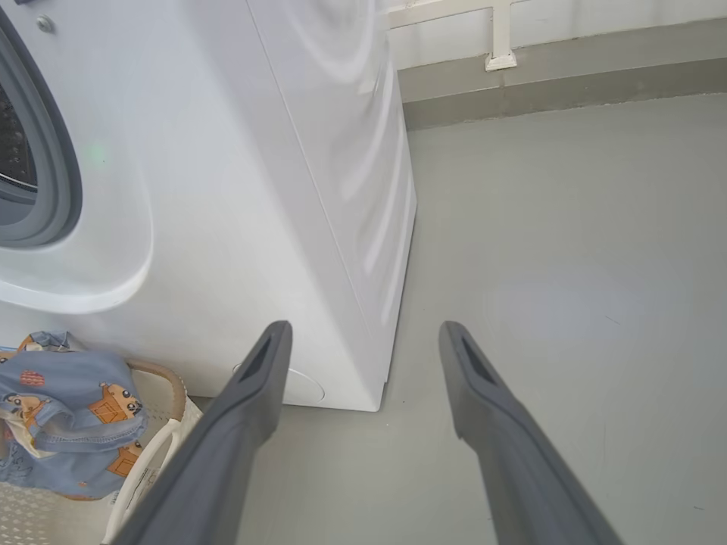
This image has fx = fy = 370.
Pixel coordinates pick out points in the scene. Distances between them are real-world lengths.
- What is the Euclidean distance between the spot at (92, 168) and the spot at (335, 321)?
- 20.7 centimeters
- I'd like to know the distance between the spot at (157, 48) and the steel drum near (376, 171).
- I can't see the steel drum here.
